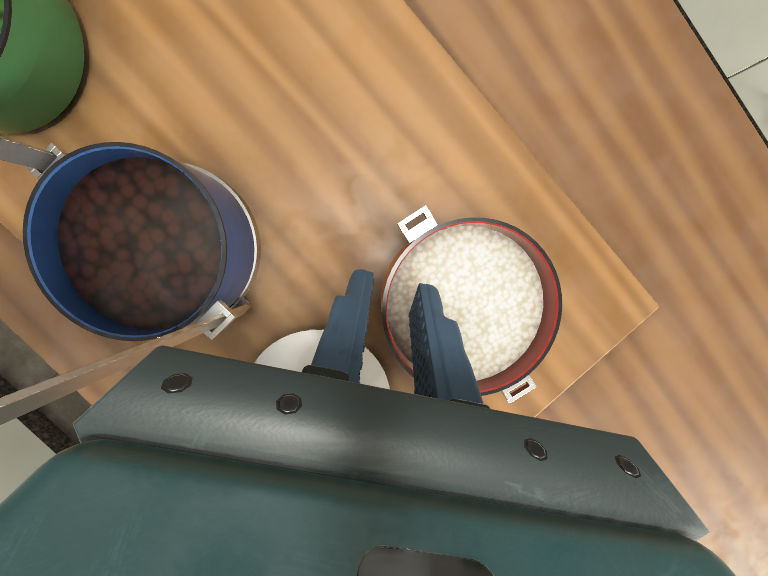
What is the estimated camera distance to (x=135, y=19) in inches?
9.00

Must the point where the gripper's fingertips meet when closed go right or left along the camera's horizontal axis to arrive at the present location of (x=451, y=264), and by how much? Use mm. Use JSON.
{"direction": "right", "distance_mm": 46}

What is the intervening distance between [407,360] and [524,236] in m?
0.12

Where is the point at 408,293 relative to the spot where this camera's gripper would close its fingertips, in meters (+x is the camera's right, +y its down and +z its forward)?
(0.014, 0.001, 0.070)

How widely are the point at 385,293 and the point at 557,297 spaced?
4.81 inches

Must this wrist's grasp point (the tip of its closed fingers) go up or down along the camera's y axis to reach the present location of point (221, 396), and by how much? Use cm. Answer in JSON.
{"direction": "down", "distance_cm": 1.7}

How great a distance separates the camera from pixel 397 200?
250 mm

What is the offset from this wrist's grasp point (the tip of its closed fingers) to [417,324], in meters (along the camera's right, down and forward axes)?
(0.010, 0.013, -0.024)

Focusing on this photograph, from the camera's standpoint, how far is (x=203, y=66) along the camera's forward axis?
0.23m

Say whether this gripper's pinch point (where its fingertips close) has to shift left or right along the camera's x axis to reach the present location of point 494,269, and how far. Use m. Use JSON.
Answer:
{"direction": "right", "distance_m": 0.079}

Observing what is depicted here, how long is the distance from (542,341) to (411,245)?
122 mm

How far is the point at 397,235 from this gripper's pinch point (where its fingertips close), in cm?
11.1

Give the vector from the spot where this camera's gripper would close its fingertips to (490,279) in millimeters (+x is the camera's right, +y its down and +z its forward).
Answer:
(76, -9, 71)

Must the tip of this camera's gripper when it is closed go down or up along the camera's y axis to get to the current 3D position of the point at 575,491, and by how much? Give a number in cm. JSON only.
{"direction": "down", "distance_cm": 3.4}

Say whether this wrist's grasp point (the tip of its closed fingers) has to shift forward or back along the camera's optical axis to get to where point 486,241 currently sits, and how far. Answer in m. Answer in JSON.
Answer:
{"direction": "forward", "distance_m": 0.068}

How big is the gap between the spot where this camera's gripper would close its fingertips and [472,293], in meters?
0.10

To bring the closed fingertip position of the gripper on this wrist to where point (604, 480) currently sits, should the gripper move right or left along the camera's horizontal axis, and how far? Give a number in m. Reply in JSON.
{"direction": "right", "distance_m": 0.039}

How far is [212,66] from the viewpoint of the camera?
0.768 ft

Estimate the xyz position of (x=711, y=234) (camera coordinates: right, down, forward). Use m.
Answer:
(0.301, -0.049, 0.272)

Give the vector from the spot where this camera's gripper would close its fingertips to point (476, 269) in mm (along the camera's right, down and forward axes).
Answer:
(65, -17, 69)
